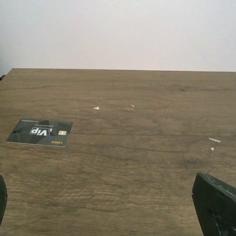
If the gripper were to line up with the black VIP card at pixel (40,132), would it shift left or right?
Left.

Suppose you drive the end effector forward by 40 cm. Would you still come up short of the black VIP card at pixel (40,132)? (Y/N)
N.

